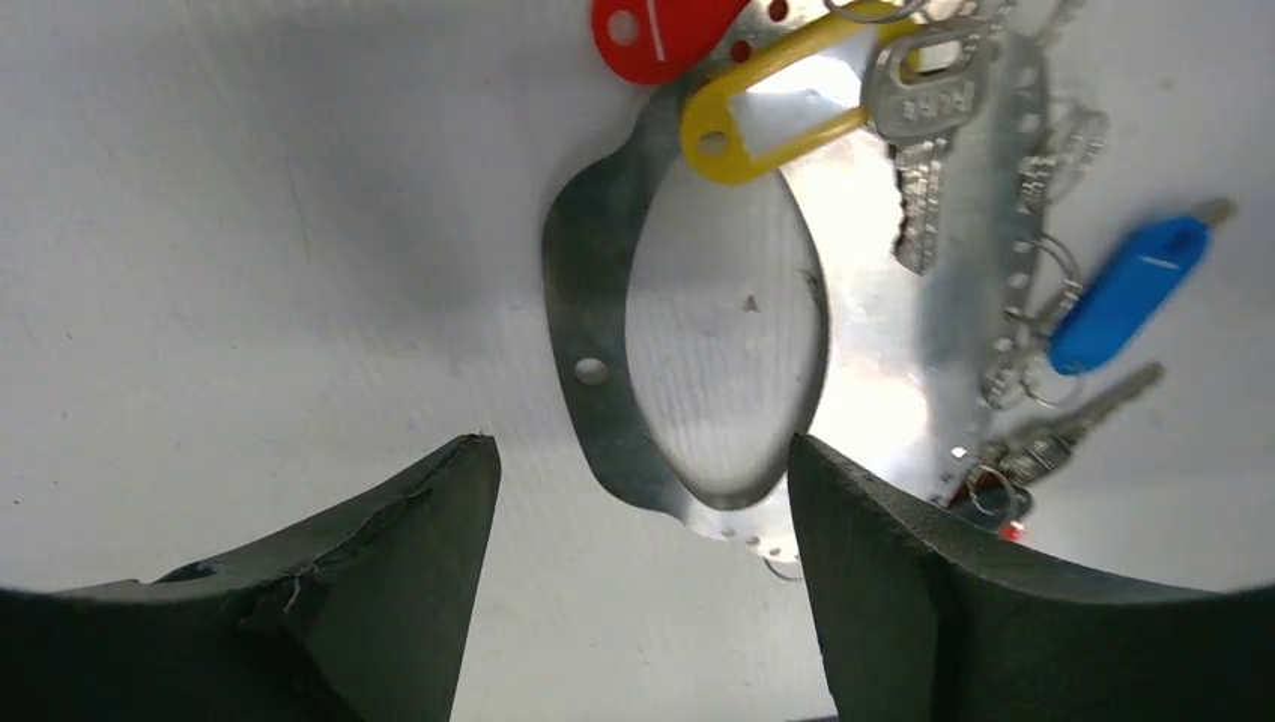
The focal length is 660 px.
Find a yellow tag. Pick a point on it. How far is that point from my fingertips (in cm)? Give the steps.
Where the fingertips would meet: pixel (640, 448), depth ~ 14.9 cm
Yellow tag: pixel (776, 106), depth ~ 13.8 cm
Ahead = object depth - fingertip depth = 13.8 - 14.9 = -1.1 cm
Right of the fingertips ~ 2.9 cm
Down from the fingertips ~ -7.4 cm
Total distance = sqrt(ahead**2 + right**2 + down**2) = sqrt((-1.1)**2 + 2.9**2 + (-7.4)**2) = 8.0 cm
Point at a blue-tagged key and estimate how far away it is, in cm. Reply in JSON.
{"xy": [1153, 262], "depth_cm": 16.0}
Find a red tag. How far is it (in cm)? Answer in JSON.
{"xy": [657, 36], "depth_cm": 12.8}
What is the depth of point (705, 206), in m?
0.151
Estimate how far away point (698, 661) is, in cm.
26.6
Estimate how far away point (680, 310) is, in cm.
16.7
